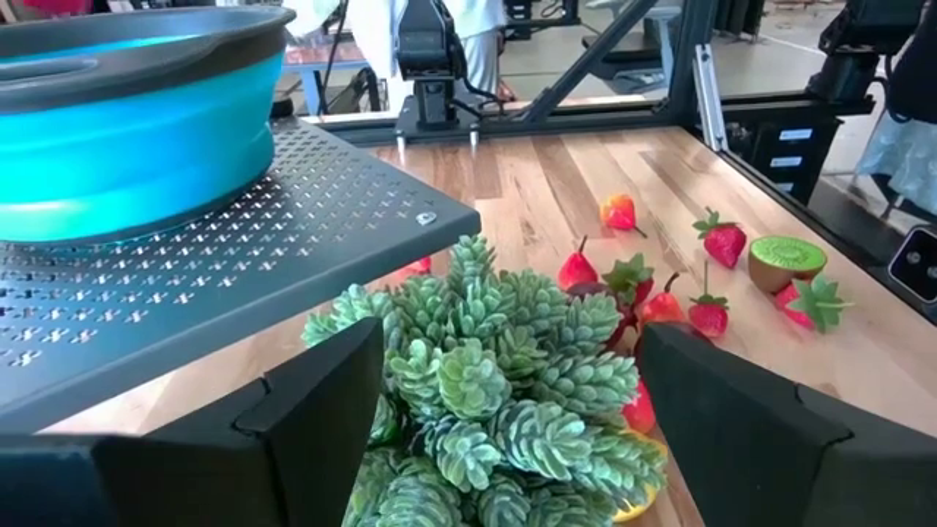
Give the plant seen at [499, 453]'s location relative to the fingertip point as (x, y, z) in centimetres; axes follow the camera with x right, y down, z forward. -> (-0.2, 3.3, 2.4)
